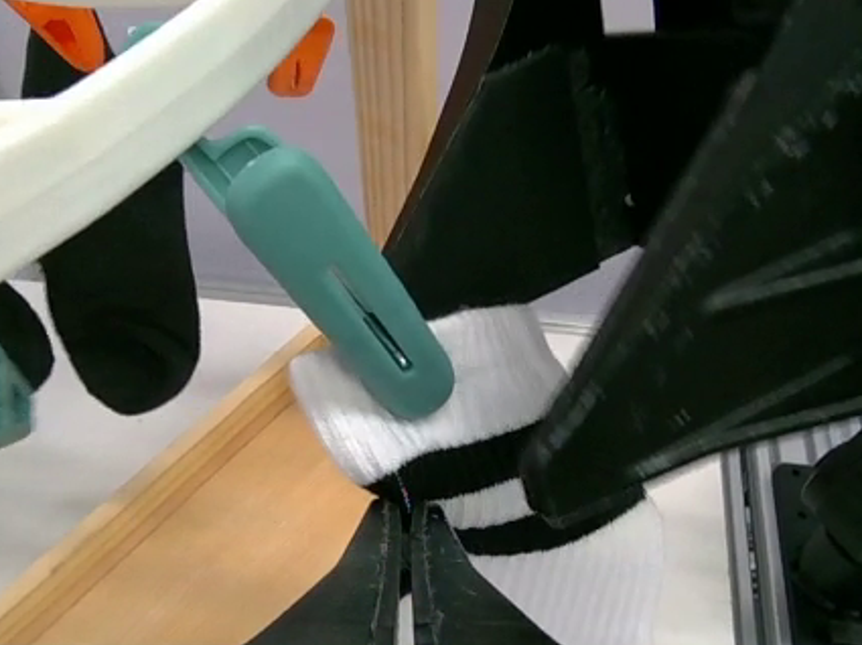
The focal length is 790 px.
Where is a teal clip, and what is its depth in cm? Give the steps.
Pixel: (282, 203)
Edges: (290, 298), (367, 236)
Size in the image = √((367 − 290)² + (298 − 236)²) = 99 px
True size ≈ 1.5 cm
Depth = focal length × true size / size in the image = 790 × 1.5 / 99 = 12.0 cm
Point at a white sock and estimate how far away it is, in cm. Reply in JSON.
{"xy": [589, 579], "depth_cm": 17.2}
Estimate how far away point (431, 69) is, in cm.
42.9
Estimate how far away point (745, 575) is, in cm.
57.9
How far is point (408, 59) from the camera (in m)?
0.418
